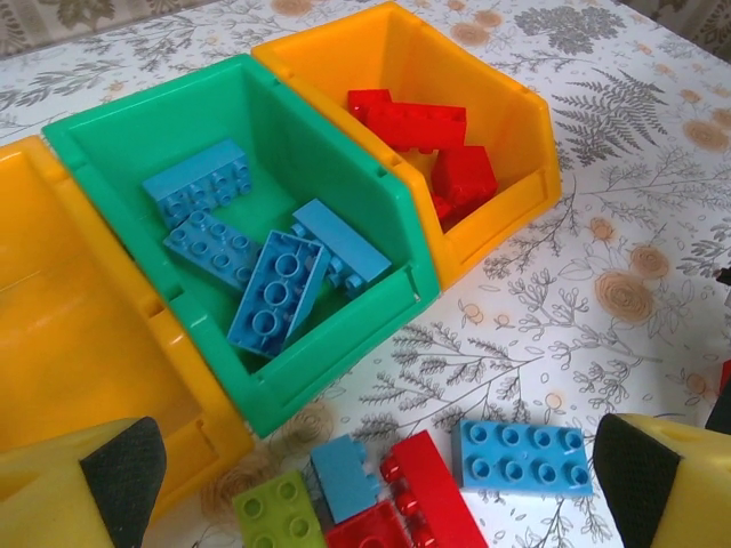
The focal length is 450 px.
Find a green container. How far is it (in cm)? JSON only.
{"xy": [118, 143], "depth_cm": 23.7}
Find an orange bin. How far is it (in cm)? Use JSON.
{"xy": [95, 348], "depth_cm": 24.0}
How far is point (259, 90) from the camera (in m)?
0.259
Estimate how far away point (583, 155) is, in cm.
36.5
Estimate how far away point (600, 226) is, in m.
0.326
